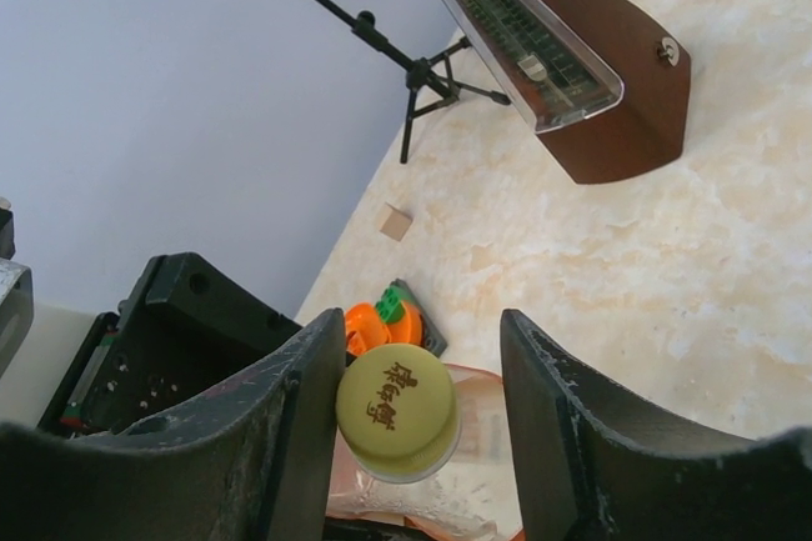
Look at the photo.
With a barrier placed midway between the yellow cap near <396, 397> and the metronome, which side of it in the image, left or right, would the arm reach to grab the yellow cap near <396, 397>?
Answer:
left
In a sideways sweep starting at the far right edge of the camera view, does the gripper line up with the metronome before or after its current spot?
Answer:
before
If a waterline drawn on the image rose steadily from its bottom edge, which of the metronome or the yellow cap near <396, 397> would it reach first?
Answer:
the yellow cap
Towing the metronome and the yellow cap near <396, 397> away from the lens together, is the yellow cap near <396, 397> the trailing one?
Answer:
yes
